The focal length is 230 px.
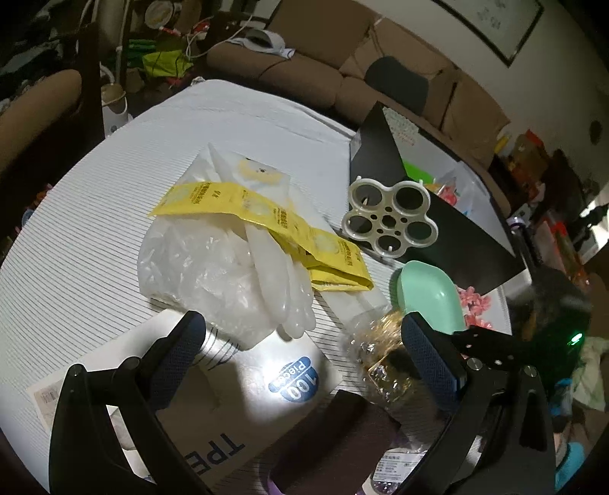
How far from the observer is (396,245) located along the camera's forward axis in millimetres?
271

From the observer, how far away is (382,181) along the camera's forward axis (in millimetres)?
254

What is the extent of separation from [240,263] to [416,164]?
469 mm

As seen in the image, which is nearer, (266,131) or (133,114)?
(266,131)

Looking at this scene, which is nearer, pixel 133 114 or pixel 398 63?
pixel 133 114

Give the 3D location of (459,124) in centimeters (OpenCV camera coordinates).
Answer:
(101.9, -78.5, 112.8)

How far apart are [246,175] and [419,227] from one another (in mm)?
207

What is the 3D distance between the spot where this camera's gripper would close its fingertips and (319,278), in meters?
0.086

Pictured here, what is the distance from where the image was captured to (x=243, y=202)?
0.637ft

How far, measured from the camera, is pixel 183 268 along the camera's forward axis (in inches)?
5.57

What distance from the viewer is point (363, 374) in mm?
190

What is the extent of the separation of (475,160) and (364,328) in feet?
5.447

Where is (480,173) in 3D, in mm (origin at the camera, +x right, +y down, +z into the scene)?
(1057, -424, 1053)

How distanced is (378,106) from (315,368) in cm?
41.9

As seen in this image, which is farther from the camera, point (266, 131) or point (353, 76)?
point (353, 76)

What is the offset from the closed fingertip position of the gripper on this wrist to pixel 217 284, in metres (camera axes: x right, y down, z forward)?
(-0.059, -0.007, 0.023)

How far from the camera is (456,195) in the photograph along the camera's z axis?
417 millimetres

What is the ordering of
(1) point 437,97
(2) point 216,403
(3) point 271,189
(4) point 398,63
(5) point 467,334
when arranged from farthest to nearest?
(1) point 437,97 > (4) point 398,63 > (3) point 271,189 > (5) point 467,334 > (2) point 216,403

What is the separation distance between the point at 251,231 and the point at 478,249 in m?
0.300

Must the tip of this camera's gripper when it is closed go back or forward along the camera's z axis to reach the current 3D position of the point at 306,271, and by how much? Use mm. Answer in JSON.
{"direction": "forward", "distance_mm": 80}

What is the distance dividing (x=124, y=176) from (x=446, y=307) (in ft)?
1.554

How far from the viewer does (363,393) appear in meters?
0.187

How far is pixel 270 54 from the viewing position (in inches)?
30.03

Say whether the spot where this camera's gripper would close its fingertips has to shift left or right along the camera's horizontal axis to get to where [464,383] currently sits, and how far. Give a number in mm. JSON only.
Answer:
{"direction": "right", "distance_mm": 56}

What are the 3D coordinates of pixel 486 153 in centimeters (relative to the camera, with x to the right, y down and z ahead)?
(129.9, -64.8, 118.9)

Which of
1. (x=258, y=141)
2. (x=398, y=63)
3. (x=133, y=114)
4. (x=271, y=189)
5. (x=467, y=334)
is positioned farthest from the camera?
(x=398, y=63)

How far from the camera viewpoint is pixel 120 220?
0.628 feet
